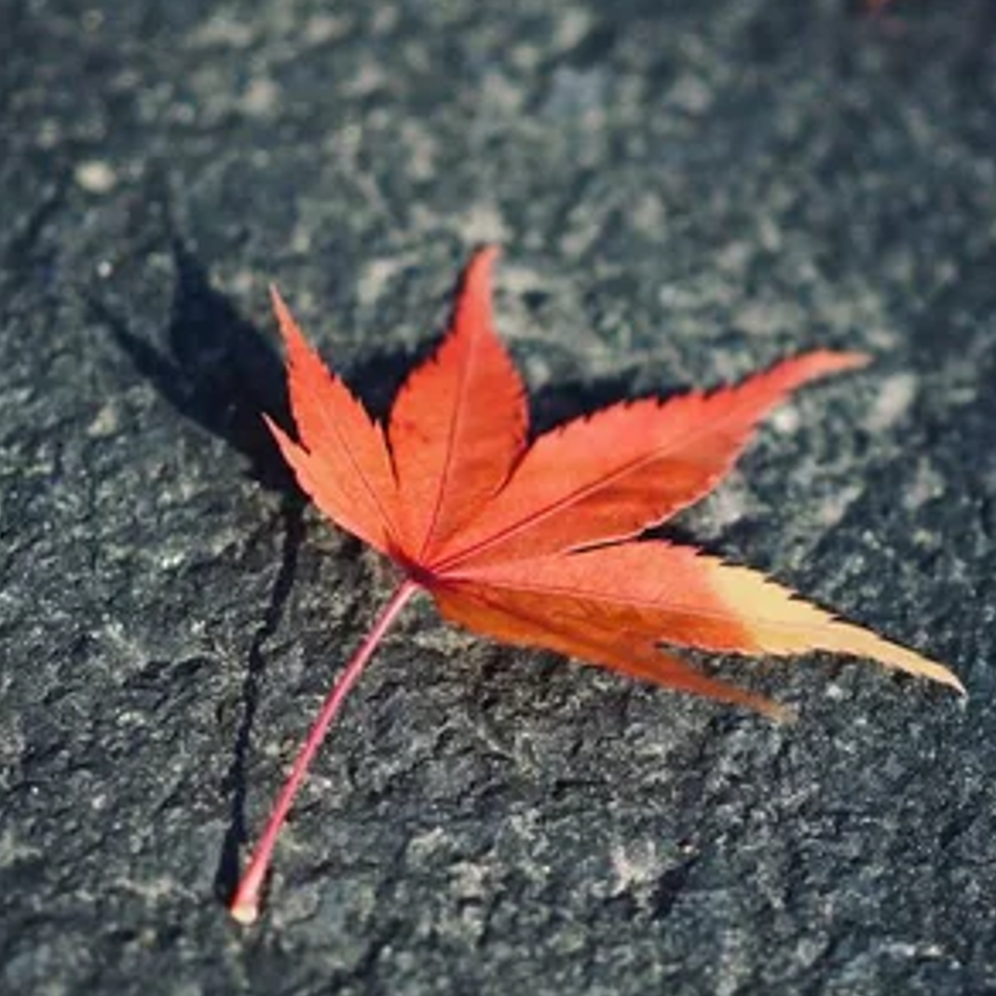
- Guess how far the maple leaf stem is from the lens. In millimeters, please.
- Approximately 233 mm.
- Next: overall length of the maple leaf stem. In millimeters, please.
- Approximately 27 mm.
